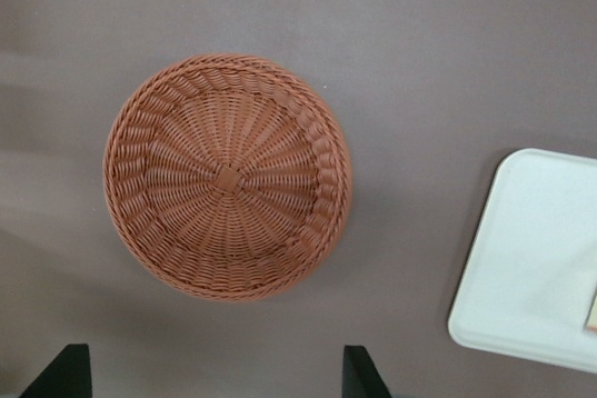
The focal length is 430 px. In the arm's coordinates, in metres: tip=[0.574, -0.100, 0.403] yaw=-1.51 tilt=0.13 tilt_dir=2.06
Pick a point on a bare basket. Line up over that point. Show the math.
Bare basket: at (228, 176)
Where the gripper would land: (276, 188)
Gap right in the image ≈ -0.061 m
Gap up in the image ≈ 0.015 m
Image right, in the arm's axes = (cos(yaw), sin(yaw)) = (cos(-1.51), sin(-1.51)) = (0.061, -0.998)
Image up, in the arm's axes = (-sin(yaw), cos(yaw)) = (0.998, 0.061)
Move = gap right · image right + gap up · image up = -0.061 · (0.061, -0.998) + 0.015 · (0.998, 0.061) = (0.011, 0.062) m
New position = tip + move = (0.574, -0.100) + (0.011, 0.062) = (0.585, -0.038) m
Distance to move = √(0.011² + 0.062²) = 0.063 m
Lined up already (within 0.02 m)? 0.063 ≥ 0.02, so no
